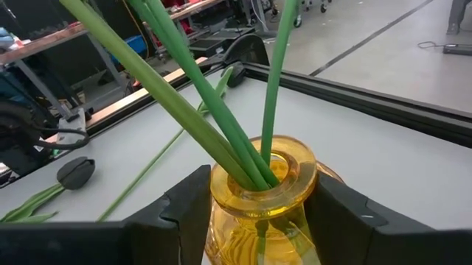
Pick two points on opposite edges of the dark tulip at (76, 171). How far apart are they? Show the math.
True size ≈ 3.4 cm
Edge pixels: (68, 162), (86, 182)
Apparent size = √((86 - 68)² + (182 - 162)²) = 27 px
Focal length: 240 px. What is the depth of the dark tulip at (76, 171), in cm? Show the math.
Distance from the camera = focal length × true size / apparent size = 240 × 3.4 / 27 = 30.2 cm
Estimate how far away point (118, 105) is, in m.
0.498
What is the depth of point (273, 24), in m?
3.637
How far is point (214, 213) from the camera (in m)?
0.106
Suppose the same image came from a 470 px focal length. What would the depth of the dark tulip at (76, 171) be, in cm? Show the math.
Distance from the camera = focal length × true size / apparent size = 470 × 3.4 / 27 = 59.2 cm
